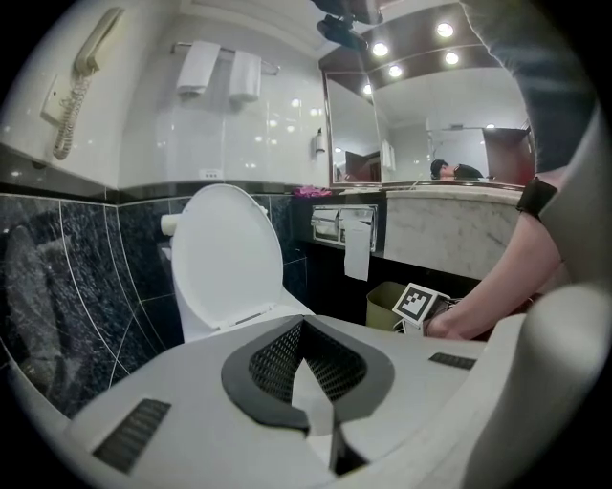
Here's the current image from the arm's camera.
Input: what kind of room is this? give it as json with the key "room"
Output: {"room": "bathroom"}
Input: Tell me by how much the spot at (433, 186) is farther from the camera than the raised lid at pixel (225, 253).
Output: 9.9 inches
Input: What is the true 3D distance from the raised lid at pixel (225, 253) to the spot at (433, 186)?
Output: 45.0 inches
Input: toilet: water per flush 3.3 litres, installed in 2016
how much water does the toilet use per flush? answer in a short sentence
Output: the toilet uses 3.3 litres of water per flush.
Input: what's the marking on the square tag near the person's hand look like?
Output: it's a blocky black and white pattern with a white border.
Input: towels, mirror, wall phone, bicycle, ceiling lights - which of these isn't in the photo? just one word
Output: bicycle
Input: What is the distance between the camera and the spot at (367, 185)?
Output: 37.9 inches
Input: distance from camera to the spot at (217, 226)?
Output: 16.4 inches
